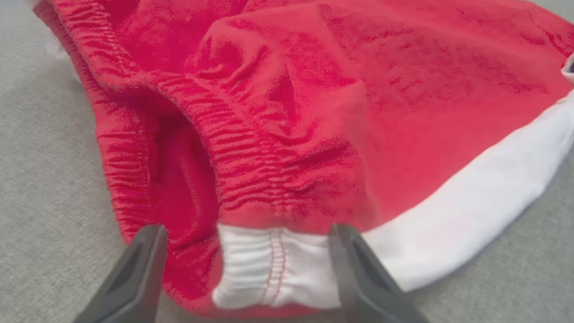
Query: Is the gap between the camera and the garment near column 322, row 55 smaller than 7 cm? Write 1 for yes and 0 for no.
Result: 0
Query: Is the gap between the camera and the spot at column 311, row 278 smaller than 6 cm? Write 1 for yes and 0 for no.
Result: 0
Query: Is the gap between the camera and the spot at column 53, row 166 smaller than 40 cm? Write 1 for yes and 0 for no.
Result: 1
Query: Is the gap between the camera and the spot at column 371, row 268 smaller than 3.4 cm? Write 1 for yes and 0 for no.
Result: 0
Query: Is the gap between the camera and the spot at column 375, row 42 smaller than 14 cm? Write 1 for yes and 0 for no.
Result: 0
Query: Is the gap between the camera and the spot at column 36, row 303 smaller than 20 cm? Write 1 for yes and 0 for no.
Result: 1
